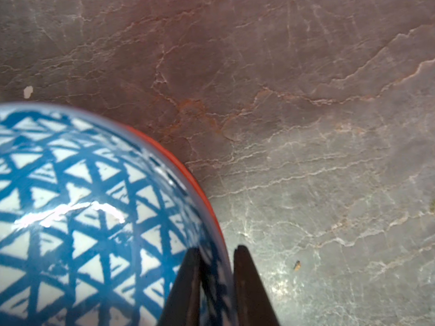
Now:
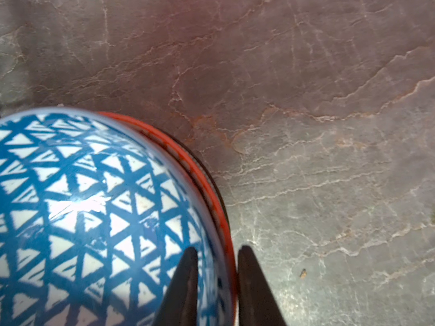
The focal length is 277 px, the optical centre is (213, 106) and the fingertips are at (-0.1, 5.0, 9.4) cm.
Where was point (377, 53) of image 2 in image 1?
[379, 31]
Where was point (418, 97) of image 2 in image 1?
[420, 78]
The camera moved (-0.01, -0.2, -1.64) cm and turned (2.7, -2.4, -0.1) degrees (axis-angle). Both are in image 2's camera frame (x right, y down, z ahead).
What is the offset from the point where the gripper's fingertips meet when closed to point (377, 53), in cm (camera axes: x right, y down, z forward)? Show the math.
Match in image 1: (379, 31)
Lens distortion: small
Without the rotation = (379, 31) rotated by (-2.7, 2.4, 0.1) degrees = (393, 43)
Shift in x = 393 − 377 = 16 px
Pixels from centre = 393 − 213 = 180 px
Depth = (focal length × move right − pixels from centre × move ahead) / shift = (277 × (-0.01) − 180 × (-1.64)) / 16 = (-2.77 − (-295.2)) / 16 = 292.43 / 16 = 18.3 cm
Right of the camera ≈ 10.9 cm
Down from the camera ≈ -3.3 cm
Offset = (right, down, depth) − fingertips = (10.9, -3.3, 18.3) − (-0.1, 5.0, 9.4) = (11.0, -8.3, 8.9) cm
Between the fingers? no
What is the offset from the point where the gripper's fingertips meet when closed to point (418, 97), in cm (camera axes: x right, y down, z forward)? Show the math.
Match in image 1: (420, 78)
Lens distortion: small
Without the rotation = (420, 78) rotated by (-2.7, 2.4, 0.1) degrees = (438, 91)
Shift in x = 438 − 418 = 20 px
Pixels from centre = 438 − 213 = 225 px
Depth = (focal length × move right − pixels from centre × move ahead) / shift = (277 × (-0.01) − 225 × (-1.64)) / 20 = (-2.77 − (-369)) / 20 = 366.23 / 20 = 18.3 cm
Right of the camera = (x − centre x) × depth / focal length = (418 − 213) × 18.3 / 277 = 13.5 cm
Down from the camera = (y − centre y) × depth / focal length = (97 − 106) × 18.3 / 277 = -0.6 cm
Offset = (right, down, depth) − fingertips = (13.5, -0.6, 18.3) − (-0.1, 5.0, 9.4) = (13.6, -5.6, 8.9) cm
Between the fingers? no
